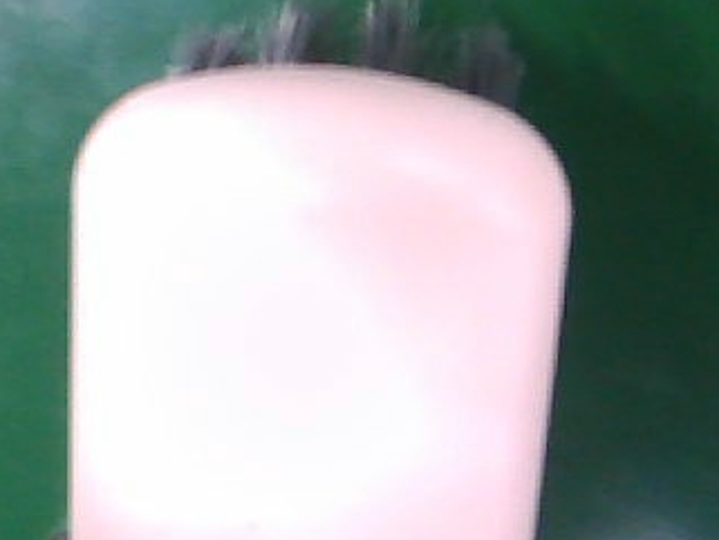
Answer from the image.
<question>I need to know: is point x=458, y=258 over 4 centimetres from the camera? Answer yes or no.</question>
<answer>Yes.</answer>
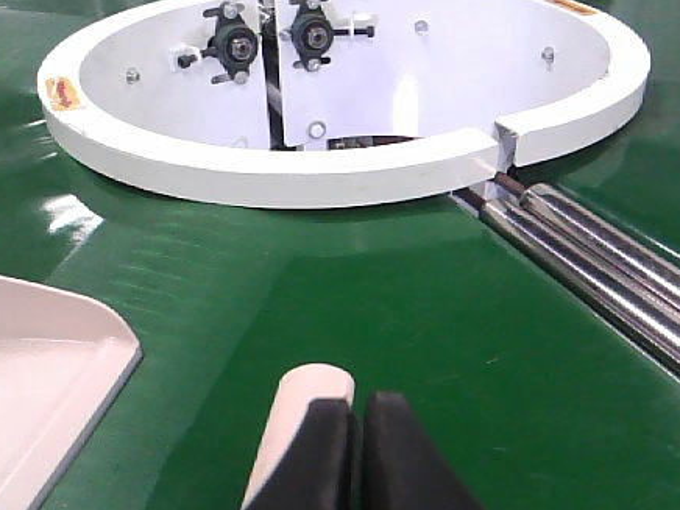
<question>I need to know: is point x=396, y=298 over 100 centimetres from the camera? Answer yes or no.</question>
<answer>No.</answer>
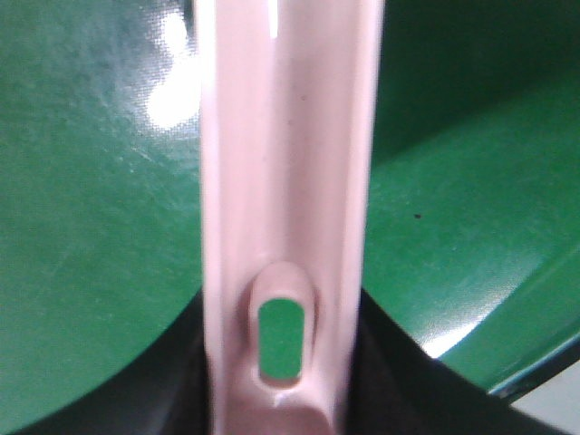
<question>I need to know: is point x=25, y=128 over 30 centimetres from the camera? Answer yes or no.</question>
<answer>No.</answer>
